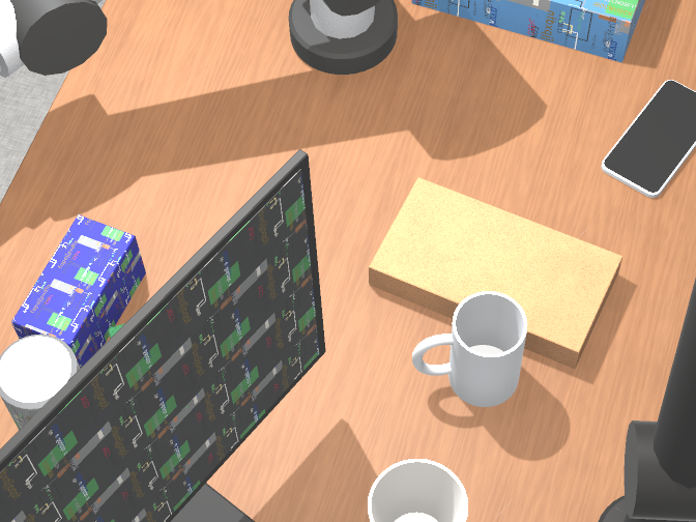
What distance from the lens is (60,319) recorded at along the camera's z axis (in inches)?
53.85

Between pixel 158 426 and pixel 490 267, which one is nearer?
pixel 158 426

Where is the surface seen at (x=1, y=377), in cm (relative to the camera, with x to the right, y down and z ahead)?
(-30.7, 10.3, 129.8)

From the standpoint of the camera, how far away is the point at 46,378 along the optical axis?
1.30m

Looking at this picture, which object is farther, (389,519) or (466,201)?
(466,201)

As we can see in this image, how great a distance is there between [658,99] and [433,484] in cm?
52.1

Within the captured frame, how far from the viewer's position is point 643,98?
1568 millimetres

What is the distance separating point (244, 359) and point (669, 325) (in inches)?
18.29

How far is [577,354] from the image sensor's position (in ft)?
4.53

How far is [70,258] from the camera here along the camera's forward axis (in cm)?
140.1

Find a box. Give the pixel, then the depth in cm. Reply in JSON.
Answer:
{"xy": [495, 255], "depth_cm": 143.3}

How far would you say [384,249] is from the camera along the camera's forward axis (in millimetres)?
1440

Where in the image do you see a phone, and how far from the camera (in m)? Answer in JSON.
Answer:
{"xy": [661, 138], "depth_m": 1.532}

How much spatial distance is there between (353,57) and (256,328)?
0.49 metres

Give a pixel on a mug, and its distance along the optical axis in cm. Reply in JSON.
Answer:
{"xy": [485, 334], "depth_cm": 140.0}

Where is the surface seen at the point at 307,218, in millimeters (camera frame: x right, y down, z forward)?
(-32, -33, 1130)

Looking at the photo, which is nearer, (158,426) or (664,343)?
(158,426)

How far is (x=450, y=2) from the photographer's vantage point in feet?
5.30

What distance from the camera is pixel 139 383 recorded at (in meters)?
1.05

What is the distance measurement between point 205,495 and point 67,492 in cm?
29.9
